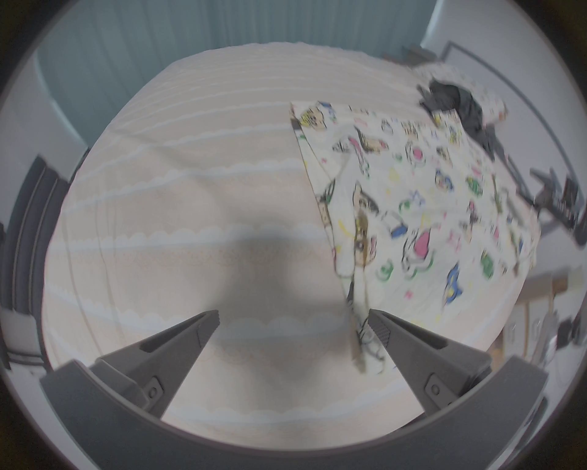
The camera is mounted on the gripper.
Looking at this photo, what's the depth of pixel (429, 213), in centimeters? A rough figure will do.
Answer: 14
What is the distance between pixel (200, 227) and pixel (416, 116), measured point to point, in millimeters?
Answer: 487
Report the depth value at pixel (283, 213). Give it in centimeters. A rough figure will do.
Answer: 14
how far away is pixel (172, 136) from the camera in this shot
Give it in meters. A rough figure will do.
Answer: 0.18
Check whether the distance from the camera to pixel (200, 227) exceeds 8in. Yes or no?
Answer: No
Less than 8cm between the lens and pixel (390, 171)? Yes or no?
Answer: No
